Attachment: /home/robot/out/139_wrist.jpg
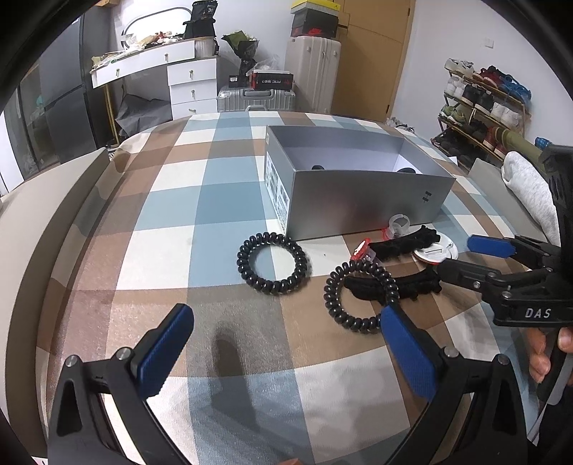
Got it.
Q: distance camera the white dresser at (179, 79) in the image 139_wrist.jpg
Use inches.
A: 40
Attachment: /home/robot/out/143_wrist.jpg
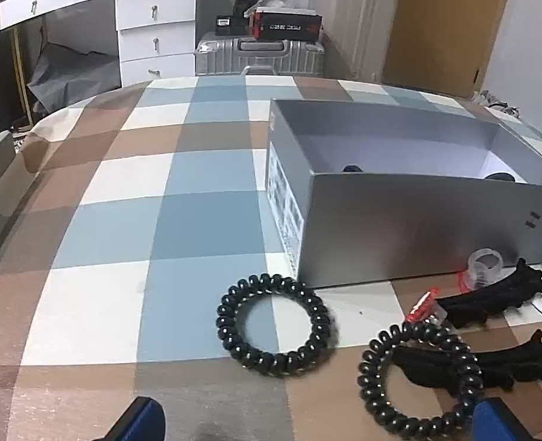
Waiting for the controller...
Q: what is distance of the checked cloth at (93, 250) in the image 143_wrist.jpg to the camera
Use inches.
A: 8
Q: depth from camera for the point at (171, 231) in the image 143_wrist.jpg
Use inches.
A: 8
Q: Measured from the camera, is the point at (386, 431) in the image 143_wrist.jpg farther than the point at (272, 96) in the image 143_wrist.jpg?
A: nope
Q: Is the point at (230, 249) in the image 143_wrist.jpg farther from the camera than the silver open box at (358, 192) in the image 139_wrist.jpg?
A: yep
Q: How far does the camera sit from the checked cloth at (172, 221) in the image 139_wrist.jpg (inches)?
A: 7
